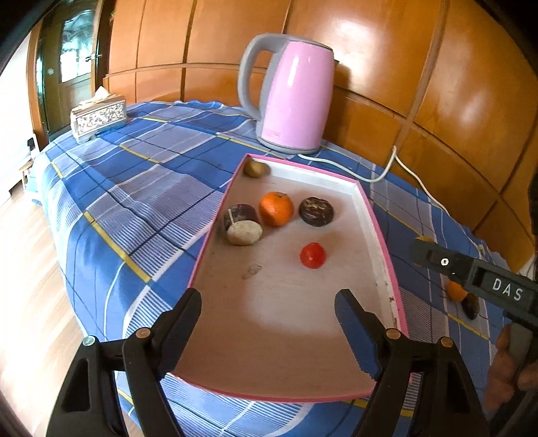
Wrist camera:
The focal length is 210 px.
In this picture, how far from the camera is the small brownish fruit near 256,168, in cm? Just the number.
28.7

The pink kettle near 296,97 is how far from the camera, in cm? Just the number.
31.1

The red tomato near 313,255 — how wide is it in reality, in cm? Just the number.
2.6

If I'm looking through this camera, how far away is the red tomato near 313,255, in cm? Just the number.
19.2

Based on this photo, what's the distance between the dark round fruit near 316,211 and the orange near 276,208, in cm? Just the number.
5.3

